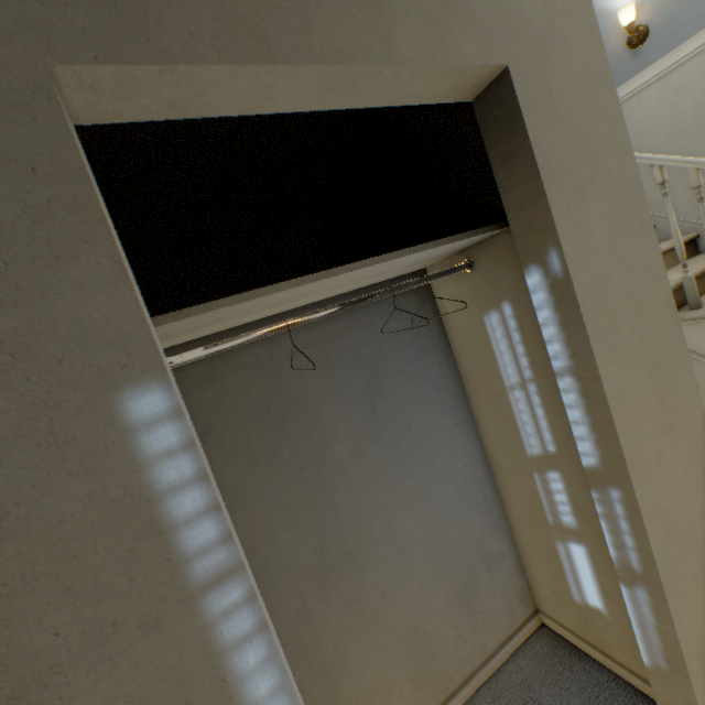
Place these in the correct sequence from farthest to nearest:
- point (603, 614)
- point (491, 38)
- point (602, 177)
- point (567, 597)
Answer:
point (567, 597) → point (603, 614) → point (602, 177) → point (491, 38)

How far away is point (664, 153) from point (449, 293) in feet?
9.21

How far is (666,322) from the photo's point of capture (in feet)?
3.41

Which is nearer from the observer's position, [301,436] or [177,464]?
[177,464]

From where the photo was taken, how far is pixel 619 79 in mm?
2891

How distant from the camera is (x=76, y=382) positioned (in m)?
0.45

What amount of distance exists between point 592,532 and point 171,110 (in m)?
1.72

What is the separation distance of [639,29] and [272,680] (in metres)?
4.31

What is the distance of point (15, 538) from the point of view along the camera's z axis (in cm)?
42

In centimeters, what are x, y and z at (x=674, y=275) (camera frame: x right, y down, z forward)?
(209, -50, 228)

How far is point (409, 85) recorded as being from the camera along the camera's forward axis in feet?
2.53

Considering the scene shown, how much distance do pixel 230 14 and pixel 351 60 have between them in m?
0.21

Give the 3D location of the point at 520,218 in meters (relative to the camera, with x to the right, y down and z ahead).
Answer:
(0.44, -0.35, 0.93)

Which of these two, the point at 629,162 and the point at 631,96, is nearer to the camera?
the point at 629,162

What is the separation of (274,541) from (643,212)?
1.55 m

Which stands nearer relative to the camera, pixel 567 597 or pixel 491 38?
pixel 491 38

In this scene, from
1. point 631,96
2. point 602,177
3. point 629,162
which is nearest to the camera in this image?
point 602,177

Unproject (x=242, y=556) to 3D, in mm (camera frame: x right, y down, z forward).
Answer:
(-165, 309, 532)

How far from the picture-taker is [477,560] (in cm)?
157

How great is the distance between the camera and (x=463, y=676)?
149cm

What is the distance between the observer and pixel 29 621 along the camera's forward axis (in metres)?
0.42

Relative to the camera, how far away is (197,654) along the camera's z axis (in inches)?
19.1

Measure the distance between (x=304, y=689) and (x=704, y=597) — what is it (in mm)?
1283
